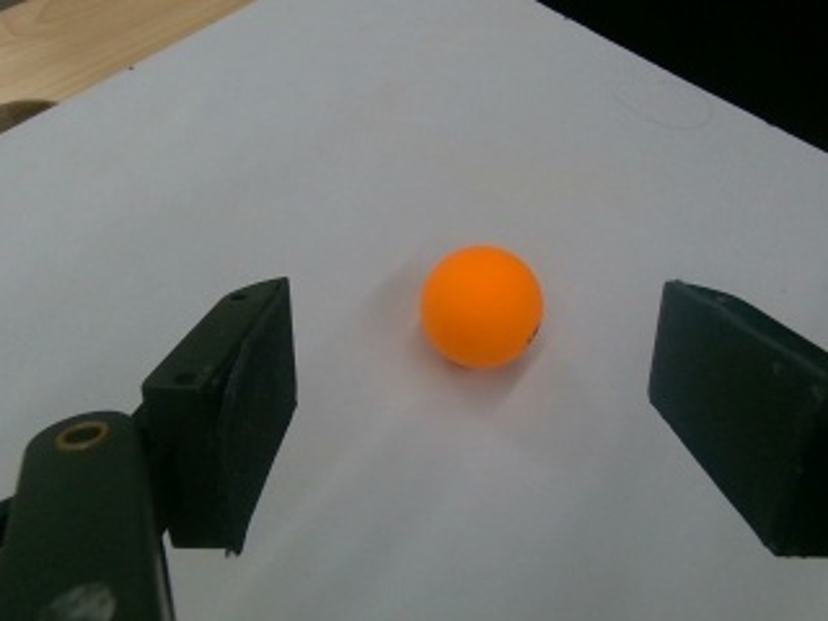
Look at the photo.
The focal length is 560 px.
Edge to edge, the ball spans 0.04 m.
